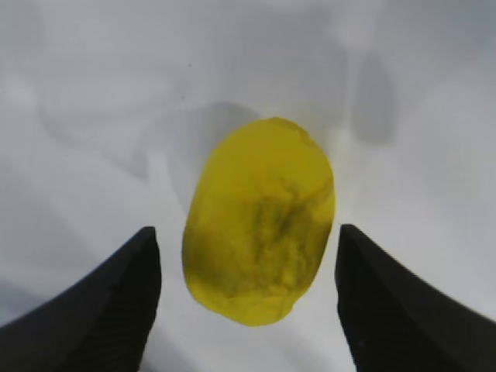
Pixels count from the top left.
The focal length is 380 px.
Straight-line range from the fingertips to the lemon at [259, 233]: 0.6 inches.
